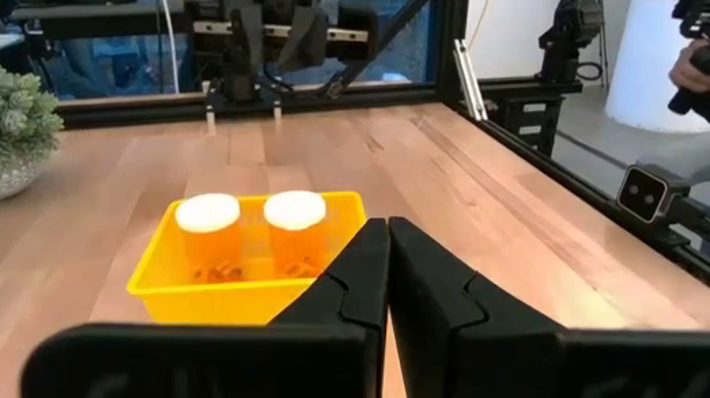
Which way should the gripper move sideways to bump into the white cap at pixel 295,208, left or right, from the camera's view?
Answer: left
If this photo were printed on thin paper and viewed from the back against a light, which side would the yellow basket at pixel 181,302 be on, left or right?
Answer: right
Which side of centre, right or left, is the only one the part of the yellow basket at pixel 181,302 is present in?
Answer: left
